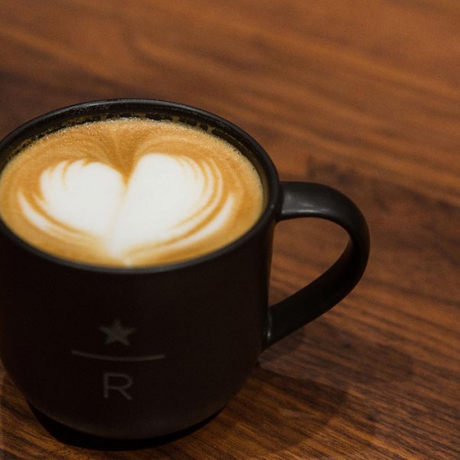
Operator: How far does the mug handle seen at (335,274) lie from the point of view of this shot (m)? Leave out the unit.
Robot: 0.448
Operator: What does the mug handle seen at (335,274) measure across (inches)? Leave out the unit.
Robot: 1.3
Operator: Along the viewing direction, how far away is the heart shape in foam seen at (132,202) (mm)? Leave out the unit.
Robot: 425
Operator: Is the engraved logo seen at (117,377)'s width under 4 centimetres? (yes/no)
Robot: yes
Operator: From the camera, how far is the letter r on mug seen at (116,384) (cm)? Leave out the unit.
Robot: 40.9
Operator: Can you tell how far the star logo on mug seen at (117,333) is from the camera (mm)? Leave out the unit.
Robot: 395
